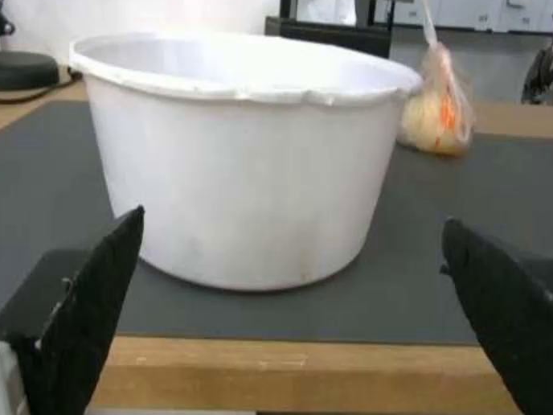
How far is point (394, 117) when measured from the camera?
0.22 meters

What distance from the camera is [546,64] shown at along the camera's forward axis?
6.996 ft

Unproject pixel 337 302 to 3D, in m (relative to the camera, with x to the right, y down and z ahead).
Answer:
(0.036, 0.042, 0.229)

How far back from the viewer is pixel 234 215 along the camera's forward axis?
198mm

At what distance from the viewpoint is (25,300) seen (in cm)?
8.1

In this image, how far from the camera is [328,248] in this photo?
0.23 metres

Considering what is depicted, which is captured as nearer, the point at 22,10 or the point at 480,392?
the point at 480,392

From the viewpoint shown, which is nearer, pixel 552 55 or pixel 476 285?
pixel 476 285

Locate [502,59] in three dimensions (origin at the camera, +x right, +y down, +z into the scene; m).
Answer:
(1.760, -0.863, 3.137)

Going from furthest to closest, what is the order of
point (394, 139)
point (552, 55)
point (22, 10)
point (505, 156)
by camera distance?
point (552, 55) > point (22, 10) > point (505, 156) > point (394, 139)

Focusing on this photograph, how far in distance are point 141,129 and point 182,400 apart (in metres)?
0.10

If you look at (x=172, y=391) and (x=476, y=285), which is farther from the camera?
(x=172, y=391)

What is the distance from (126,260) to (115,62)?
0.21m

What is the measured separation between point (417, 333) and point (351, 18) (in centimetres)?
59.3

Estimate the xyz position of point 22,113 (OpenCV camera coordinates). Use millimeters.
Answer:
(-303, -84, 456)

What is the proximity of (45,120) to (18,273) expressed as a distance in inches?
10.86

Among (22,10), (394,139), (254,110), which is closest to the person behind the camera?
(254,110)

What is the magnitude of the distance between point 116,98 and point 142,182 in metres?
0.04

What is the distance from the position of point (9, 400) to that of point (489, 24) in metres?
3.41

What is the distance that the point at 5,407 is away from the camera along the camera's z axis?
63 millimetres

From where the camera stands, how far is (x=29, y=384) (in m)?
0.07

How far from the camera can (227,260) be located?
20.9cm

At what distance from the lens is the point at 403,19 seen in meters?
2.82
